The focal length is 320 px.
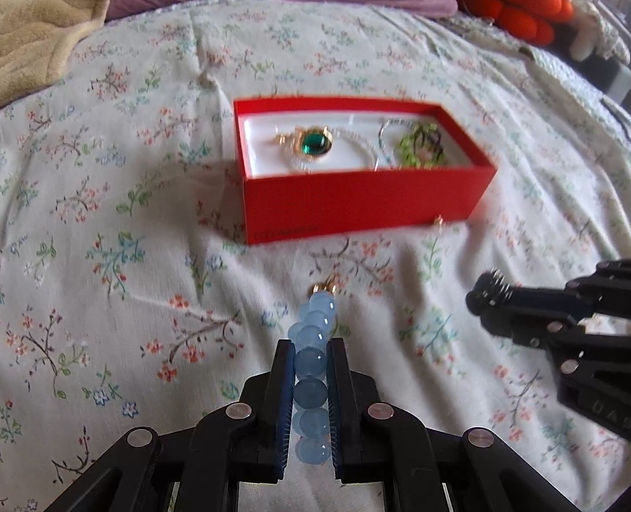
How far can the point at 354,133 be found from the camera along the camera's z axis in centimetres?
24.0

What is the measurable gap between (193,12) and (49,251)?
1.336ft

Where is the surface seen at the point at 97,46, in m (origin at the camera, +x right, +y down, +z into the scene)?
(-0.306, -0.297, 0.307)

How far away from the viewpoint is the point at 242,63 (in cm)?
32.4

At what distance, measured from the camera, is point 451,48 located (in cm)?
42.9

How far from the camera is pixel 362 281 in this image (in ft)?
0.681

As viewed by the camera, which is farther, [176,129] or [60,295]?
[176,129]

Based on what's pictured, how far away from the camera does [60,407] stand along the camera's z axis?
0.422 ft

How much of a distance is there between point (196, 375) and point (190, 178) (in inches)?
5.78

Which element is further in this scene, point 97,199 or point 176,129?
point 176,129

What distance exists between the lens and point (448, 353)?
0.605 ft

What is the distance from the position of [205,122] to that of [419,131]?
0.191m

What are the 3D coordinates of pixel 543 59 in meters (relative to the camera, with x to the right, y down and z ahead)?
(0.467, -0.408, 0.453)

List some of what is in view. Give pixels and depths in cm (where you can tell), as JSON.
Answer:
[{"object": "green stone", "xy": [314, 144], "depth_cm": 20.8}, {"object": "floral bedspread", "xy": [96, 229], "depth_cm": 19.5}, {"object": "pale blue bead bracelet", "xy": [312, 359]}]

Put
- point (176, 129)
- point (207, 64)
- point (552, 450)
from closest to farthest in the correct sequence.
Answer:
point (552, 450), point (176, 129), point (207, 64)

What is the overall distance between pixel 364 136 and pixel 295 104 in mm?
59

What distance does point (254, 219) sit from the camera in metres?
0.192

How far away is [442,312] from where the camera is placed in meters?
0.202
